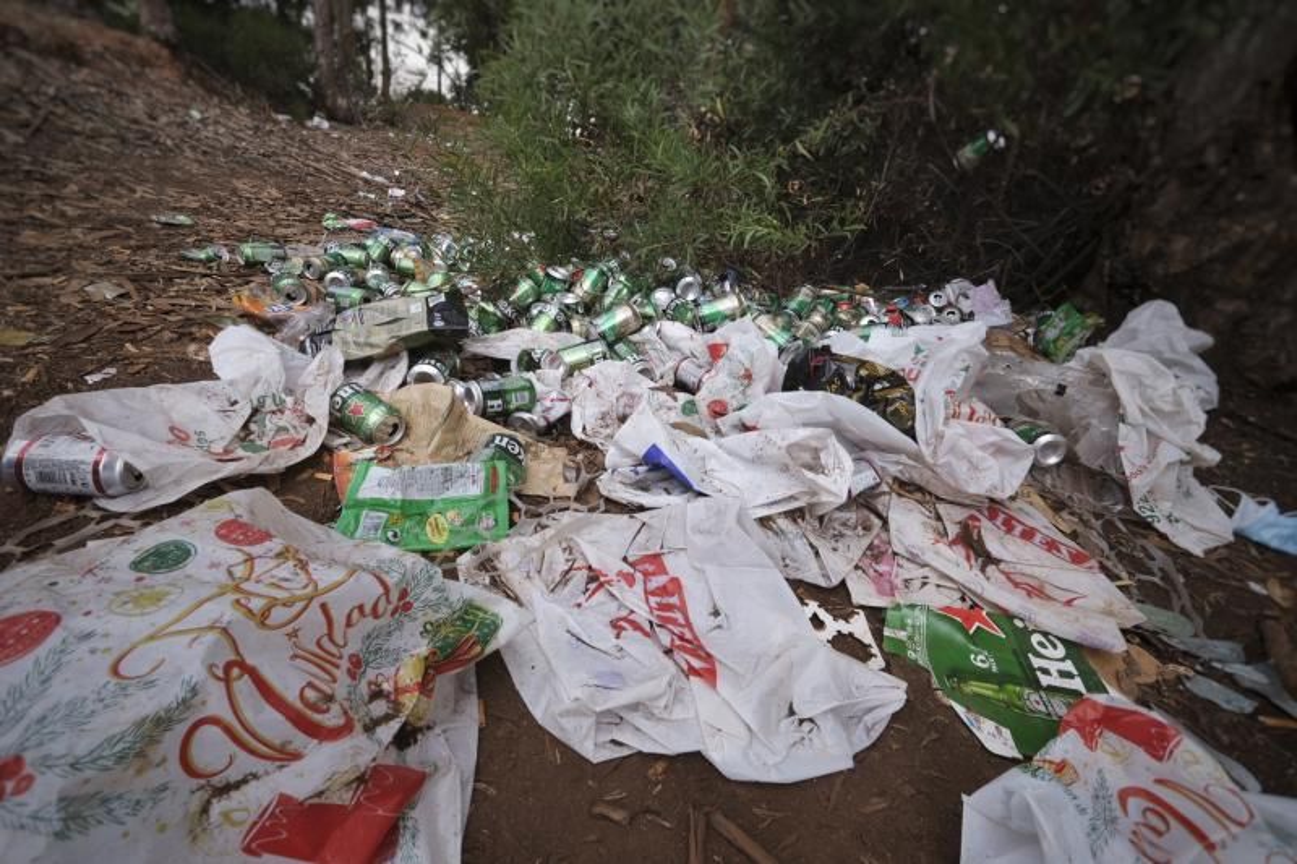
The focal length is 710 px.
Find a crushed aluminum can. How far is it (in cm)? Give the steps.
Location: (496, 396)
Edges: (456, 396), (535, 396)
Size in pixels = 535 - 456 = 79 px
True size ≈ 11.1 cm
Depth = focal length * true size / size in pixels = 710 * 11.1 / 79 = 99.8 cm
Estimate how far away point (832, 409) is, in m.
0.92
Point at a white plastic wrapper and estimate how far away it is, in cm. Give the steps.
Location: (680, 645)
Edges: (469, 555), (881, 730)
Size in pixels = sqrt((881 - 469)^2 + (730 - 555)^2) = 448 px
True size ≈ 43.1 cm
Depth = focal length * true size / size in pixels = 710 * 43.1 / 448 = 68.3 cm
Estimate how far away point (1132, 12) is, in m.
0.38
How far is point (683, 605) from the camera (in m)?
0.73
